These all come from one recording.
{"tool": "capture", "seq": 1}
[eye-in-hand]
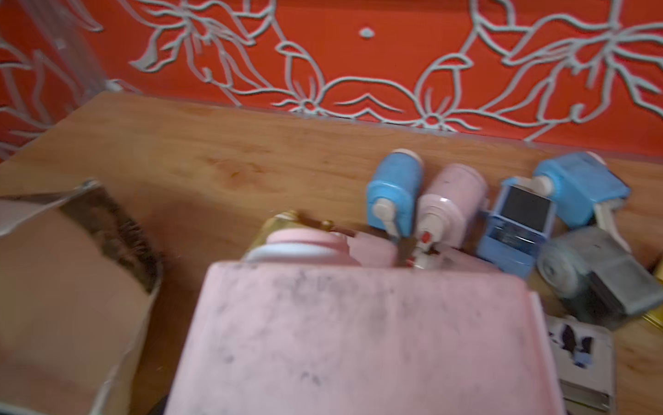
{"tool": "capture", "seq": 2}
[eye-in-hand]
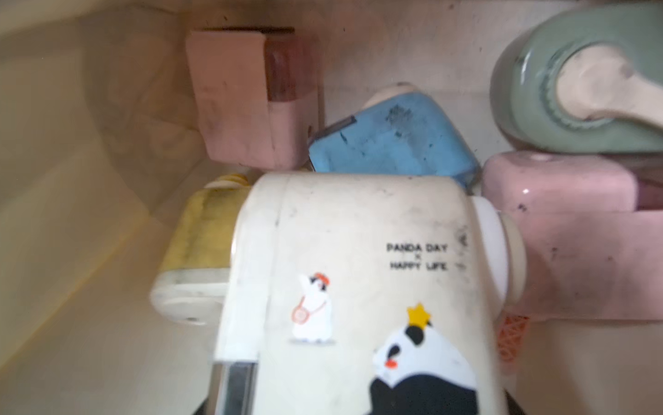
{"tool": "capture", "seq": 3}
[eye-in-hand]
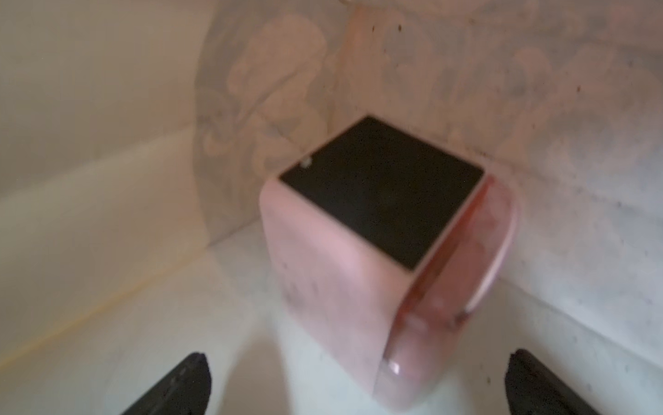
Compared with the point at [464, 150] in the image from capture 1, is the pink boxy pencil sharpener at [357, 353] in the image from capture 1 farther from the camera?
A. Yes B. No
B
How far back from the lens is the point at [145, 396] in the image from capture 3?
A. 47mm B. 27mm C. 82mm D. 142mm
C
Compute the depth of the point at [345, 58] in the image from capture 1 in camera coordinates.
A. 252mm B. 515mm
B
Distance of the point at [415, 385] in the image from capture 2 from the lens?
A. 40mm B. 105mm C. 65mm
C
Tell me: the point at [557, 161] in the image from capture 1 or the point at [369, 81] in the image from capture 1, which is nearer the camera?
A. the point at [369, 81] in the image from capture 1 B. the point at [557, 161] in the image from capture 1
B
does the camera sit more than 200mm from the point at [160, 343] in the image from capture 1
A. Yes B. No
A
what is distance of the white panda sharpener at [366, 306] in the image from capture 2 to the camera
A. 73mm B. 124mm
A
